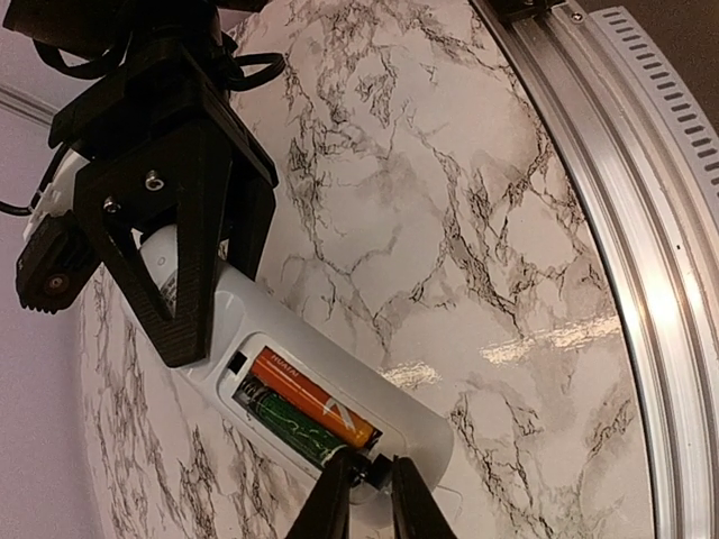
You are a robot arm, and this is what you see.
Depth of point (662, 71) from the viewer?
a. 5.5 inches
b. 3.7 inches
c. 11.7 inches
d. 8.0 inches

d

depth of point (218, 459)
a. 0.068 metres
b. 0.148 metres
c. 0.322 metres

c

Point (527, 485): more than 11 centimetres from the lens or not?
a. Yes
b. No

a

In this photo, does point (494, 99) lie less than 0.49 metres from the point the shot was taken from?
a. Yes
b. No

a

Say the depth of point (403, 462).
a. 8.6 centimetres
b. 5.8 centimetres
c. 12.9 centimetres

a

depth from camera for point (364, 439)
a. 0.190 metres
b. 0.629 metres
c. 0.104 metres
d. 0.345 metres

c

